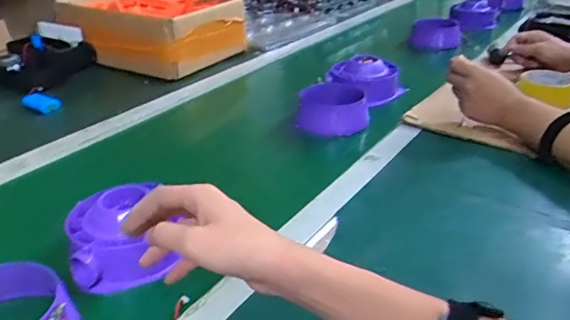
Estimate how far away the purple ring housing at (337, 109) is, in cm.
89.7
